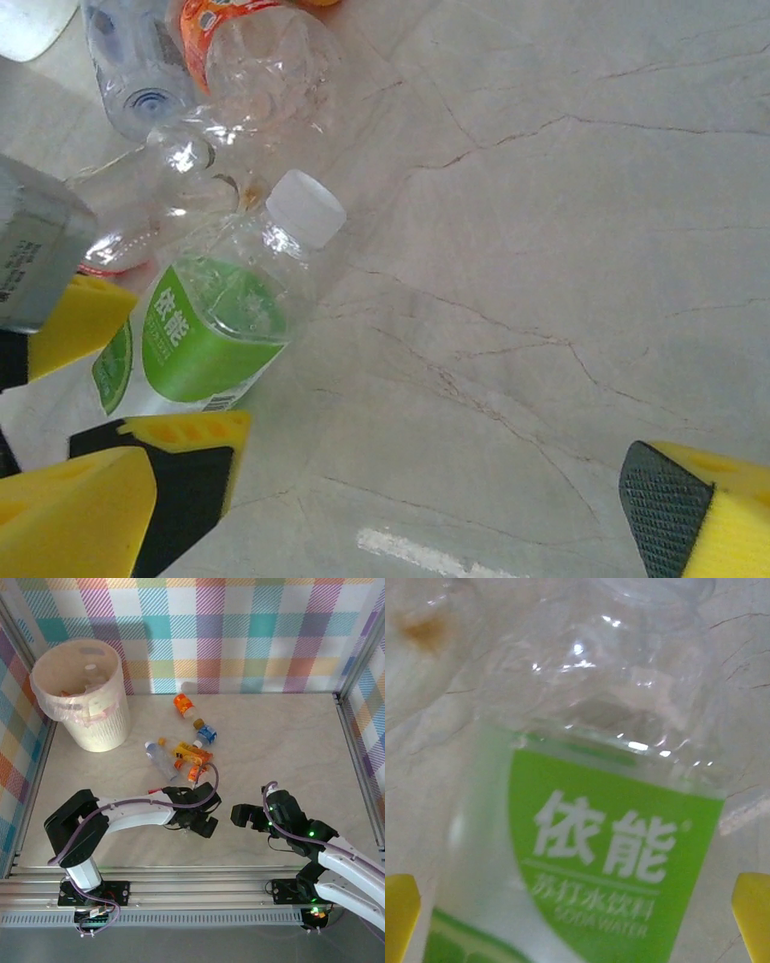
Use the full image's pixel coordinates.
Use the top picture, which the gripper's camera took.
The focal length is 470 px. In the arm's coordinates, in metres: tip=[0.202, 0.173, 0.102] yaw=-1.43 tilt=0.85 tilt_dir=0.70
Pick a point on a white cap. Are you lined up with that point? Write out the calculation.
White cap: at (304, 207)
Going straight down, the gripper lands at: (517, 437)
Error right in the picture: about -0.080 m
Error up in the picture: about 0.096 m
Picture right, in the arm's axes = (cos(yaw), sin(yaw)) = (cos(-1.43), sin(-1.43)) = (0.140, -0.990)
Picture up, in the arm's axes = (-sin(yaw), cos(yaw)) = (0.990, 0.140)
Move = error right * picture right + error up * picture up = -0.080 * (0.140, -0.990) + 0.096 * (0.990, 0.140) = (0.084, 0.093) m
New position = tip + move = (0.202, 0.173) + (0.084, 0.093) = (0.286, 0.266) m
Length of the move = sqrt(0.084^2 + 0.093^2) = 0.125 m
Lined up (within 0.02 m)? 0.125 >= 0.02, so no
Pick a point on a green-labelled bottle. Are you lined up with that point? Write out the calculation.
Green-labelled bottle: at (205, 331)
Going straight down, the gripper lands at: (517, 437)
Error right in the picture: about -0.109 m
Error up in the picture: about 0.041 m
Picture right, in the arm's axes = (cos(yaw), sin(yaw)) = (cos(-1.43), sin(-1.43)) = (0.140, -0.990)
Picture up, in the arm's axes = (-sin(yaw), cos(yaw)) = (0.990, 0.140)
Move = error right * picture right + error up * picture up = -0.109 * (0.140, -0.990) + 0.041 * (0.990, 0.140) = (0.025, 0.114) m
New position = tip + move = (0.202, 0.173) + (0.025, 0.114) = (0.227, 0.287) m
Length of the move = sqrt(0.025^2 + 0.114^2) = 0.117 m
Lined up (within 0.02 m)? 0.117 >= 0.02, so no
